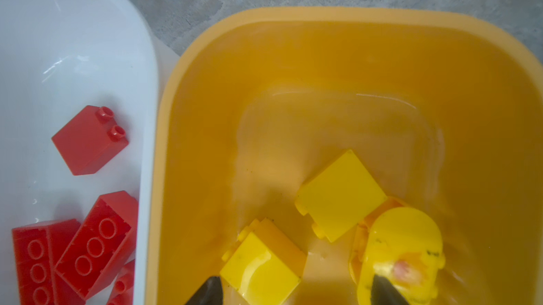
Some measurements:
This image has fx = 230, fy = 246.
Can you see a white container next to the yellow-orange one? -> Yes, there is a white container to the left of the yellow-orange one.
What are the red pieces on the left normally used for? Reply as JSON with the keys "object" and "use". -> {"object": "red toy bricks", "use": "snapping together to build things in play"}
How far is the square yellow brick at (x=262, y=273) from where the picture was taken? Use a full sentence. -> The depth of the square yellow brick at (x=262, y=273) is 13.3 centimeters.
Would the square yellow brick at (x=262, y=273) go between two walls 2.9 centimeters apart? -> no
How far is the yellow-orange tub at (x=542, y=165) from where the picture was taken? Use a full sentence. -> The depth of the yellow-orange tub at (x=542, y=165) is 8.7 centimeters.
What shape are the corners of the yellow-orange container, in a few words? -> Smoothly rounded corners
